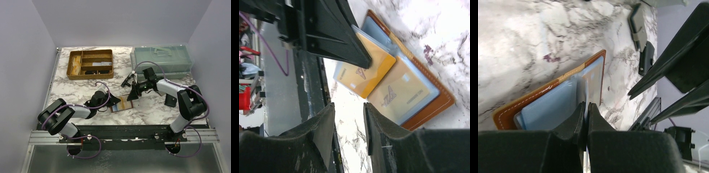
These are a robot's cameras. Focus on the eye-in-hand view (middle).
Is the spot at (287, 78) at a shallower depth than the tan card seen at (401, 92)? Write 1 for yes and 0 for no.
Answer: 0
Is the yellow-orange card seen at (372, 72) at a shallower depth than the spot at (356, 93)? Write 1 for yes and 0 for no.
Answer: 1
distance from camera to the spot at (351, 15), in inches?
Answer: I'd say 6.3 inches.
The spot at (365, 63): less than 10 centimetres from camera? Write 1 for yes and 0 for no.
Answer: 0
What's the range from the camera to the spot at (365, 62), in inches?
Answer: It's about 6.4 inches away.
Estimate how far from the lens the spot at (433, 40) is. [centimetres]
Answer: Looks like 16.1 centimetres.
